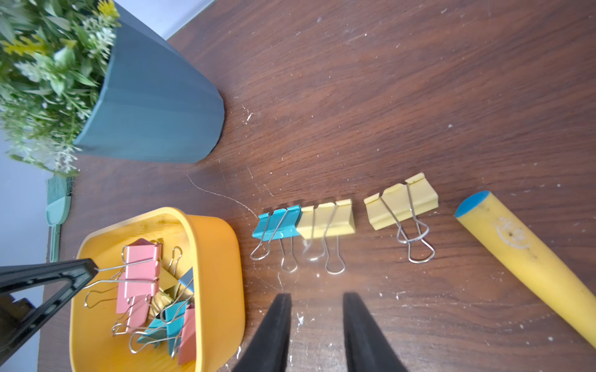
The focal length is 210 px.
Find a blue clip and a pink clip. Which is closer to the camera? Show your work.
Blue clip: at (270, 220), depth ≈ 21.7 cm
Pink clip: at (141, 251), depth ≈ 25.2 cm
Depths: 21.7 < 25.2
Closer to the camera: blue clip
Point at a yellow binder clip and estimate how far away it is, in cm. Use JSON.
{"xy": [404, 200], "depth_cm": 16.2}
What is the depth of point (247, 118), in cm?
26.0
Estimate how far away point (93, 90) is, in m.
0.164
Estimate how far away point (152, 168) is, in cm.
33.7
